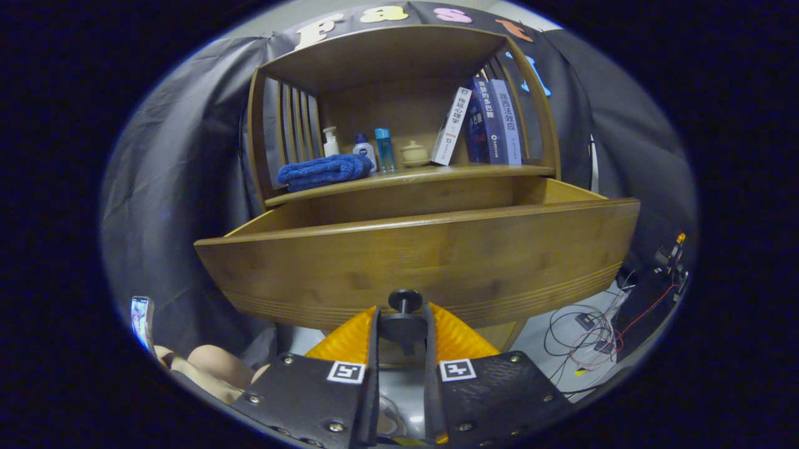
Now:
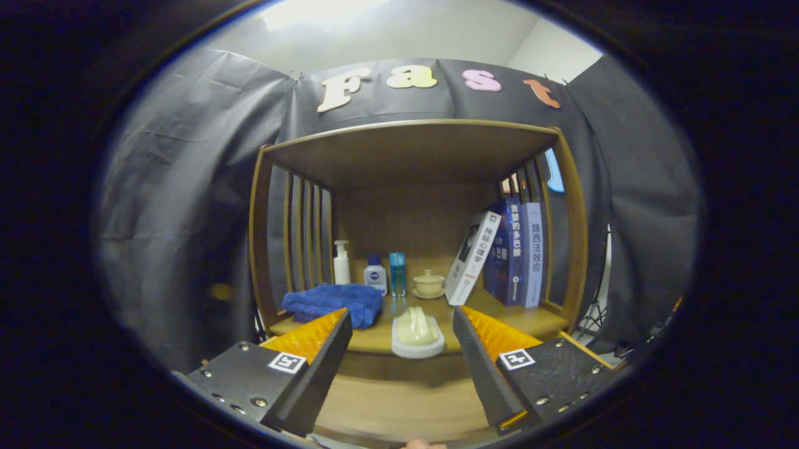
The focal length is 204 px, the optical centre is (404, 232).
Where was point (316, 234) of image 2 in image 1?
[306, 131]
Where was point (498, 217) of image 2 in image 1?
[469, 91]
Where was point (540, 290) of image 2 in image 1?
[519, 147]
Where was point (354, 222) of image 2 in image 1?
[340, 118]
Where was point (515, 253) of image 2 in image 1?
[489, 115]
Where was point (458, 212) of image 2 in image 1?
[435, 100]
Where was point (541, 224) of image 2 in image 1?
[508, 94]
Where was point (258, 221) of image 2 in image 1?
[257, 111]
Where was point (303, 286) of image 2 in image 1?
[296, 163]
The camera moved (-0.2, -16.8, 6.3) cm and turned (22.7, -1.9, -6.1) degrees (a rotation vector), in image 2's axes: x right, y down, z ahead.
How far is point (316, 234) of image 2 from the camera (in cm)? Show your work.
Match in image 1: (306, 131)
Lens distortion: too large to triangulate
Depth ≈ 51.1 cm
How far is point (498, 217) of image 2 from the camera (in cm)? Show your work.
Match in image 1: (469, 91)
Lens distortion: too large to triangulate
Depth ≈ 41.7 cm
